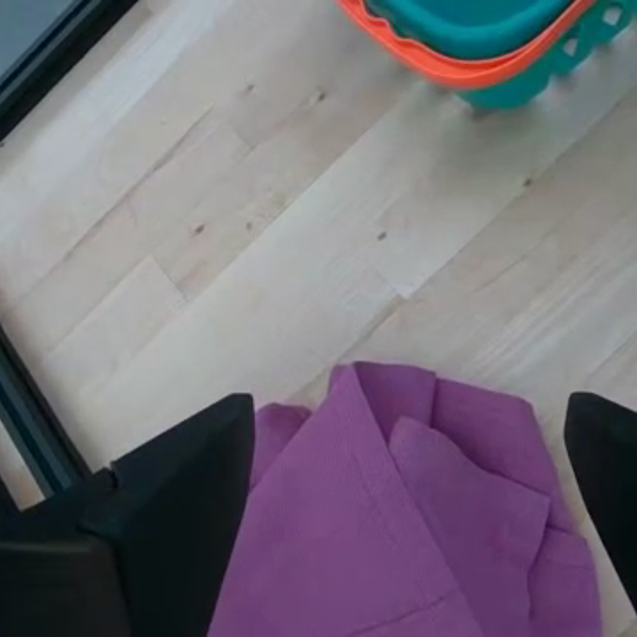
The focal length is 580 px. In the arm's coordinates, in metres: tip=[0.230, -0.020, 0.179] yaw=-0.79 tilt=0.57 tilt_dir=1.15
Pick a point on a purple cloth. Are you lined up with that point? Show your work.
Purple cloth: pixel (393, 496)
Spot straight below the gripper: (467, 425)
Error right in the picture: about -0.027 m
Error up in the picture: about -0.028 m
Picture right, in the arm's axes = (cos(yaw), sin(yaw)) = (cos(-0.79), sin(-0.79)) = (0.704, -0.710)
Picture up, in the arm's axes = (-sin(yaw), cos(yaw)) = (0.710, 0.704)
Move = error right * picture right + error up * picture up = -0.027 * (0.704, -0.710) + (-0.028) * (0.710, 0.704) = (-0.039, -0.001) m
New position = tip + move = (0.230, -0.020) + (-0.039, -0.001) = (0.191, -0.021) m
Length of the move = sqrt((-0.039)^2 + (-0.001)^2) = 0.039 m
Lined up (within 0.02 m)? 0.039 >= 0.02, so no
